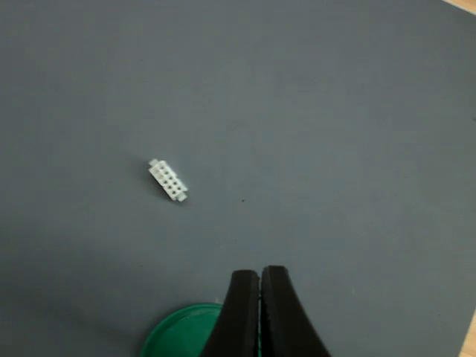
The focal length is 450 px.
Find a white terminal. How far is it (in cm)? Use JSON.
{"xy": [159, 169], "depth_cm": 28.9}
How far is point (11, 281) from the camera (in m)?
0.289
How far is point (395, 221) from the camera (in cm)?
30.6
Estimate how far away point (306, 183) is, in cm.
30.4
